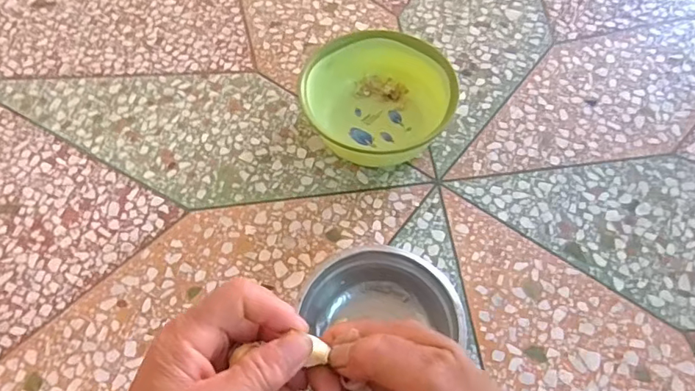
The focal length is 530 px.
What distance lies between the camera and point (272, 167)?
0.925 meters

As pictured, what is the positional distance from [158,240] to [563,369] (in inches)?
25.25

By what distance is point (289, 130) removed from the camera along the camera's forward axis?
0.968 meters

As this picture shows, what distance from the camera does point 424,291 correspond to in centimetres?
75.5

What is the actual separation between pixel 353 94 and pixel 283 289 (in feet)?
1.281

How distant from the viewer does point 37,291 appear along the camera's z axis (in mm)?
815

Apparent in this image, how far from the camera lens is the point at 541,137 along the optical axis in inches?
37.29

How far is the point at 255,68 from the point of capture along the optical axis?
1047 millimetres

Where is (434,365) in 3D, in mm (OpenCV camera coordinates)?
(41, 80, 250)

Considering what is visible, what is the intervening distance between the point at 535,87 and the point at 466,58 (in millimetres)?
145

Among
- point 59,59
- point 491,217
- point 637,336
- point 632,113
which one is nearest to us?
point 637,336

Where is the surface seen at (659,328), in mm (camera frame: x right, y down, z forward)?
(454, 194, 774)

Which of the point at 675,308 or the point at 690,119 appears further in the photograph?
the point at 690,119

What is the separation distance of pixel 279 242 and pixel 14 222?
1.457 ft

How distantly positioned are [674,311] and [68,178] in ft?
3.266

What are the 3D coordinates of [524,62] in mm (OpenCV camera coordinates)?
(346, -260, 1038)

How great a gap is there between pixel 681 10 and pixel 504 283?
740 mm

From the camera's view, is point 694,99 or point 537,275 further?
point 694,99

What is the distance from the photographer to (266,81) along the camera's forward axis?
3.368 feet

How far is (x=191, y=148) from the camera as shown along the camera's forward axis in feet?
3.107

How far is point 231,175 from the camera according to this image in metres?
0.917

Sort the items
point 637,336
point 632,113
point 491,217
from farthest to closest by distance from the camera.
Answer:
1. point 632,113
2. point 491,217
3. point 637,336
